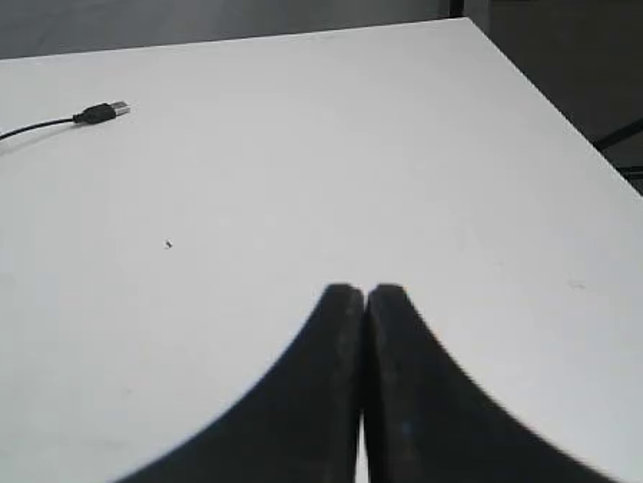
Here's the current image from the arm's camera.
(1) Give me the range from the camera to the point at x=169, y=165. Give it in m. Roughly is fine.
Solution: 0.48 m
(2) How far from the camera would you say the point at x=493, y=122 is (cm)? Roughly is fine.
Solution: 51 cm
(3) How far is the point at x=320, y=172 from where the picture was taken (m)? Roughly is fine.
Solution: 0.46 m
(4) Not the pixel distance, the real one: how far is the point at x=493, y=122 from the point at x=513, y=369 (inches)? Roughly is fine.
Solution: 9 in
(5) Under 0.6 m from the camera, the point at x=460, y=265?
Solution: yes
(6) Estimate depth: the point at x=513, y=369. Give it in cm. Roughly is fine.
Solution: 33 cm
